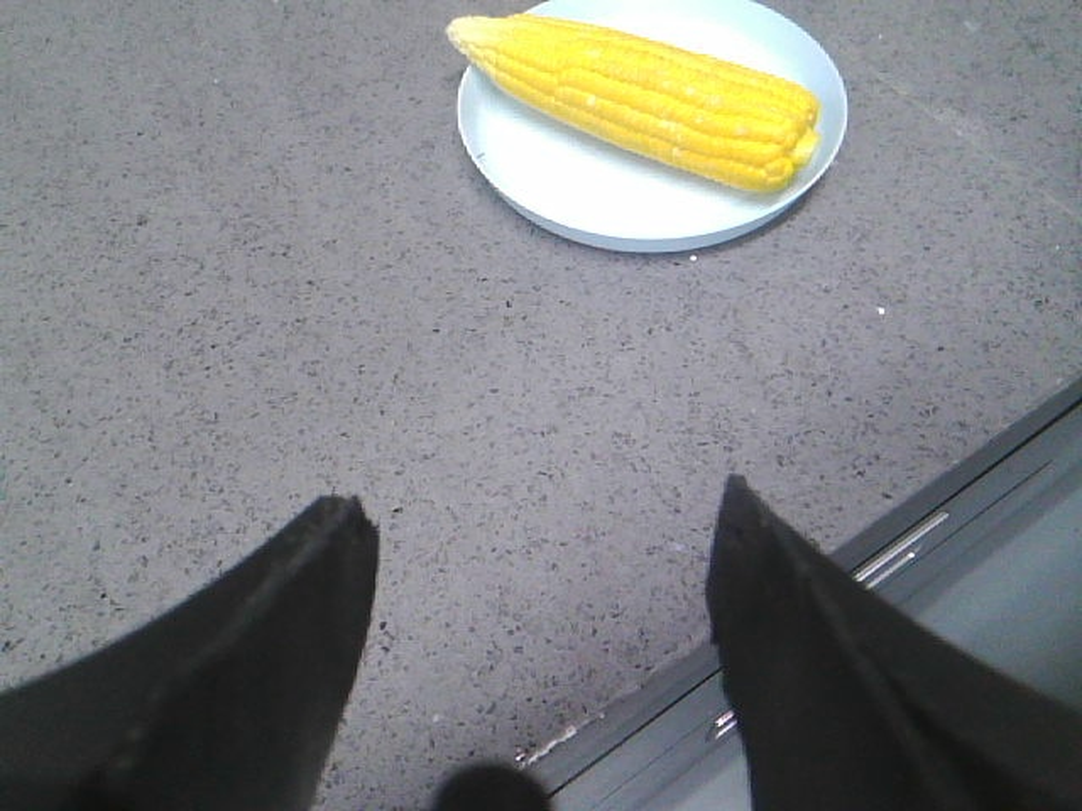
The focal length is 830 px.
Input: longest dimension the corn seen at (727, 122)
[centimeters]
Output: The physical length of the corn seen at (727, 122) comes to roughly 18 cm.
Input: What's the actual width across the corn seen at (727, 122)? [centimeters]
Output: The true width of the corn seen at (727, 122) is 5 cm.
